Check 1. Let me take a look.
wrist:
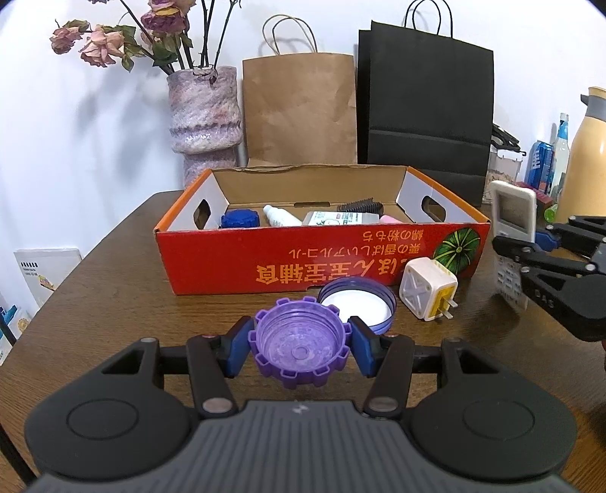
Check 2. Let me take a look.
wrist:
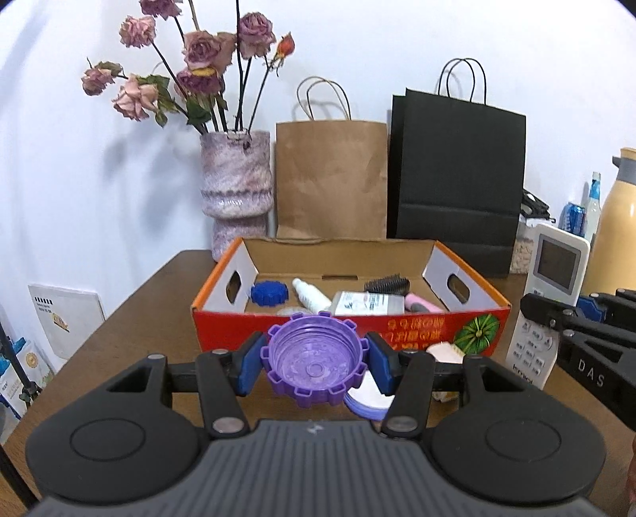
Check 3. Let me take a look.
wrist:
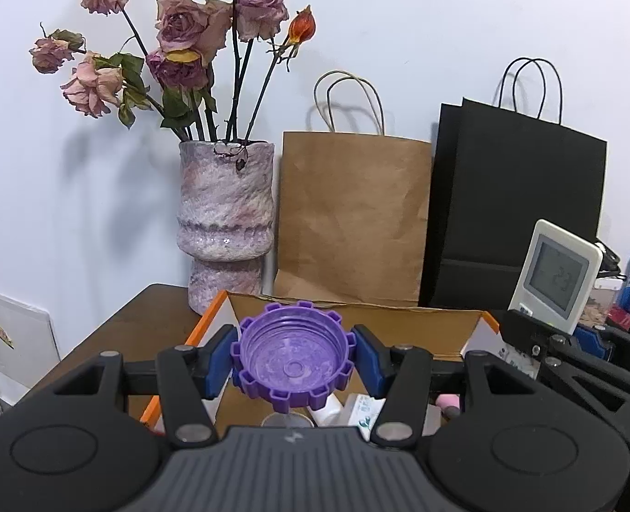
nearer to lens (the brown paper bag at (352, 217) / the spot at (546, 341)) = the spot at (546, 341)
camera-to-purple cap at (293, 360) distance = 0.14 meters
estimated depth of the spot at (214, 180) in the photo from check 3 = 0.38 meters
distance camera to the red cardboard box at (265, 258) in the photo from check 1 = 0.24 meters
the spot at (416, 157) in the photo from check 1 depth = 0.45 meters
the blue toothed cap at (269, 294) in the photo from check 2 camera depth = 0.40 meters
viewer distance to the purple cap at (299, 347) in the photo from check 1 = 0.14 meters
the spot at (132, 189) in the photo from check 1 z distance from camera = 0.58 meters
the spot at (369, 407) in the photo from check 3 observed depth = 0.26 meters
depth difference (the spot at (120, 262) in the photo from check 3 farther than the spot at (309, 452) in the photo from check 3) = 0.52 meters
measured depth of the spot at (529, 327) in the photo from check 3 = 0.15 meters
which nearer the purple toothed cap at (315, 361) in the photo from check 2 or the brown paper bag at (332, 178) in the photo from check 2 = the purple toothed cap
